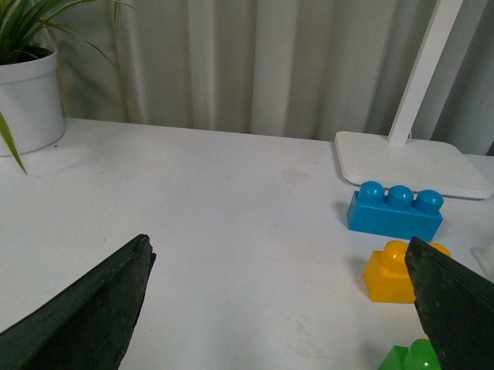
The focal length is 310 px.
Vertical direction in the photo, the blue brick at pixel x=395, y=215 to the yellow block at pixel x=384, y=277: down.
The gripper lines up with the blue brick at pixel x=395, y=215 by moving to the right.
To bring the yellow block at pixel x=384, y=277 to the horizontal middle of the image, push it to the left.
